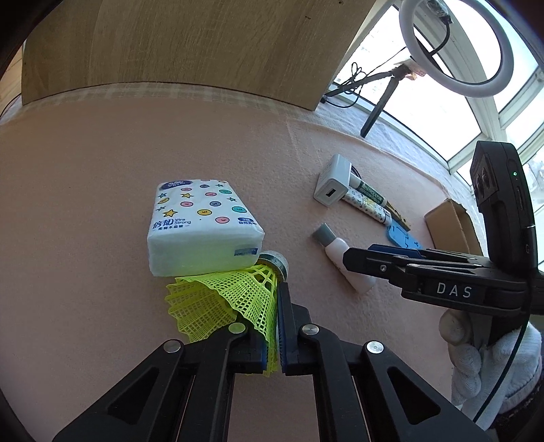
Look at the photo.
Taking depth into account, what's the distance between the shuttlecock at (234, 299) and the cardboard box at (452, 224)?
about 36.7 cm
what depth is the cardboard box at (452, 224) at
about 26.0 cm
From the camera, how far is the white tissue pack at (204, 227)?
about 9.0 cm
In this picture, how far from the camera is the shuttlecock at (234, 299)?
about 8.9 cm
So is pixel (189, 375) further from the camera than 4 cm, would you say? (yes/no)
yes
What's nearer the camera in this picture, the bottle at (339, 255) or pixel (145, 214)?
pixel (145, 214)
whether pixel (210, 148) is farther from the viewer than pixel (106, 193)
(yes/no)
yes
